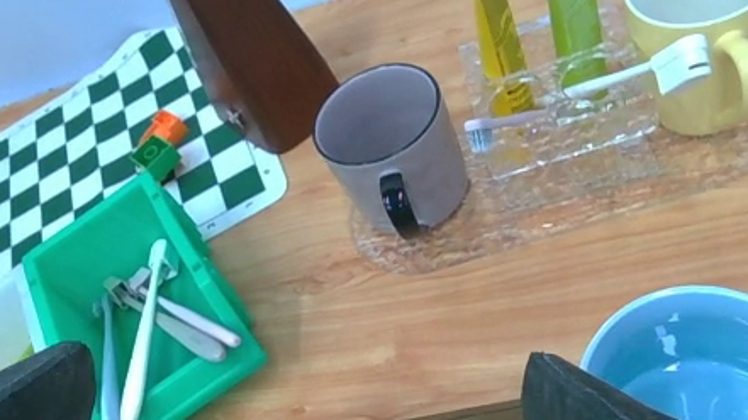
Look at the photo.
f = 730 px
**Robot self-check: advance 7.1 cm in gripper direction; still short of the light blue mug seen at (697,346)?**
Yes.

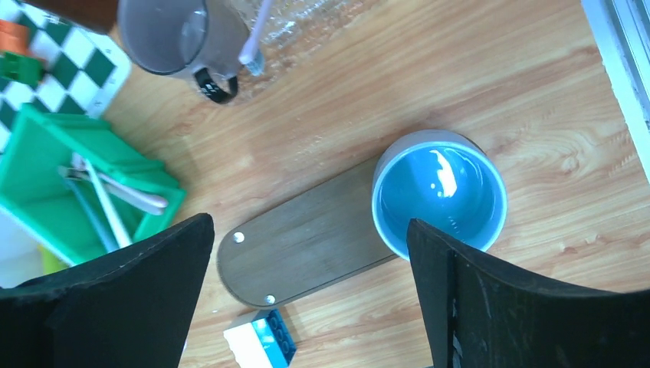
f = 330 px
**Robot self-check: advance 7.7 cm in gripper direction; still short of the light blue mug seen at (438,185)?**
Yes.

